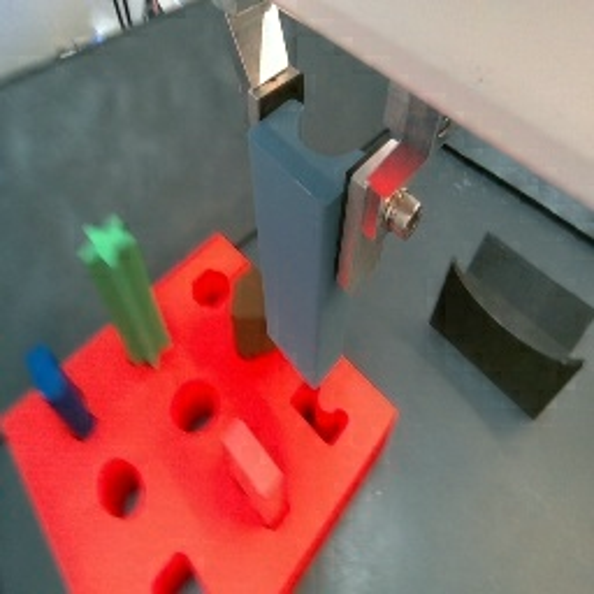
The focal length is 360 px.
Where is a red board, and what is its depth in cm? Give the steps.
Location: (151, 500)
Edge pixels: (82, 349), (302, 569)
Apparent span = √((302 − 82)² + (569 − 349)²) = 311 px
Actual span ≈ 23.4 cm
Distance = focal length × actual span ÷ apparent span = 360 × 23.4 ÷ 311 = 27.1 cm
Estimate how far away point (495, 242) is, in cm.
40.8
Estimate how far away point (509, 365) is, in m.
0.34
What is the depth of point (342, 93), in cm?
51.8
